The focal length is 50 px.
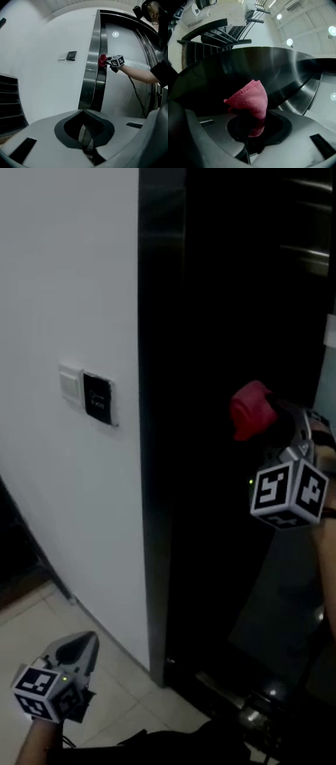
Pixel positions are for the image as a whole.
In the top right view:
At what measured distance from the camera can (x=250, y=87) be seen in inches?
3.26

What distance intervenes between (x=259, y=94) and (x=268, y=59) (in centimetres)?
9.6

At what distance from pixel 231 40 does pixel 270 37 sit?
2.965 metres

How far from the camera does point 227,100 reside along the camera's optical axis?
0.088 meters

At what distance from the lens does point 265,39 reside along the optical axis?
2.703m

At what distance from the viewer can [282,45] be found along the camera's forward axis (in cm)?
295.0

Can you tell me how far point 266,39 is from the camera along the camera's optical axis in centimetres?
270.7

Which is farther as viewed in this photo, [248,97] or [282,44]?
[282,44]

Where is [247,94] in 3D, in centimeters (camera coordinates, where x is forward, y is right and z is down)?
(7.8, -0.8, 1.6)

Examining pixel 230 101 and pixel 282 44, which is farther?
pixel 282 44

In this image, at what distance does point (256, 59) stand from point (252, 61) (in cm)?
1.1

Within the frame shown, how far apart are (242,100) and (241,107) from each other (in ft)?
0.047

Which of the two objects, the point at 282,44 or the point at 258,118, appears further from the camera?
the point at 282,44

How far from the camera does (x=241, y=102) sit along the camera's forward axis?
7.8 cm

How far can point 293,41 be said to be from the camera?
6.153 feet

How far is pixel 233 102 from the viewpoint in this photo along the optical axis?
0.083 metres

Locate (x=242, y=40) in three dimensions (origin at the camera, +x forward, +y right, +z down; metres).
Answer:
(1.715, -0.468, -1.854)

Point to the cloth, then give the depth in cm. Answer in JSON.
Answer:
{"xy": [249, 98], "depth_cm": 7.7}
